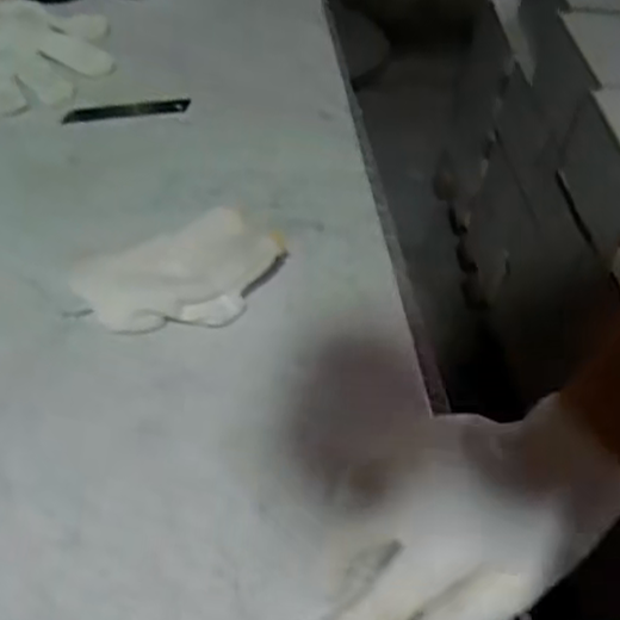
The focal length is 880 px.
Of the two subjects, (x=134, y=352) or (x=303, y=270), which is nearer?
(x=134, y=352)

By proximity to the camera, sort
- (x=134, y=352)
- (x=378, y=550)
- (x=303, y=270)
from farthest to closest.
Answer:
(x=303, y=270)
(x=134, y=352)
(x=378, y=550)

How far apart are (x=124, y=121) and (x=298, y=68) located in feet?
0.55

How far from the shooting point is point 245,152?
2.235ft

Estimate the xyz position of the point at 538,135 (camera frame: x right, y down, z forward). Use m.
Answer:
(0.363, -0.277, 1.395)

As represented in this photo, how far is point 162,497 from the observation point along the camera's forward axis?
0.46 m

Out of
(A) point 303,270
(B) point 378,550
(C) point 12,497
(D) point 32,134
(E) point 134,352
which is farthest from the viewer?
(D) point 32,134

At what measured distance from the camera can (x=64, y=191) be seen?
2.060 feet

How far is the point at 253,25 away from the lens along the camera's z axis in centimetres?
77.3

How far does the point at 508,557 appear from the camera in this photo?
0.40 m

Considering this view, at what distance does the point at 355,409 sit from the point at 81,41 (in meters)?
0.43

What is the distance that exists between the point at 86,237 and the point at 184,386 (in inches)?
5.34

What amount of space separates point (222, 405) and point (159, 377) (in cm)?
4.1

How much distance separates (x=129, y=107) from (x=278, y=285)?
24.4 centimetres

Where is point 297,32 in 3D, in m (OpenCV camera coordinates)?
(-0.011, -0.249, 0.790)

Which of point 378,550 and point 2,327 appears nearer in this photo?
point 378,550

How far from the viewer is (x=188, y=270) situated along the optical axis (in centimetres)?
53.4

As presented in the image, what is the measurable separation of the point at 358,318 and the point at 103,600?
9.29 inches

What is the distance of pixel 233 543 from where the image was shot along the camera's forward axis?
45.0 cm

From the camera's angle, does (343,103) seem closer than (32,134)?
No

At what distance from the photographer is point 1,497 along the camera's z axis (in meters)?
0.45

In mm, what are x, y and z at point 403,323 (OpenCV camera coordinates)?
(60, 9, 569)

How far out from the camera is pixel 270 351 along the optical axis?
541 mm
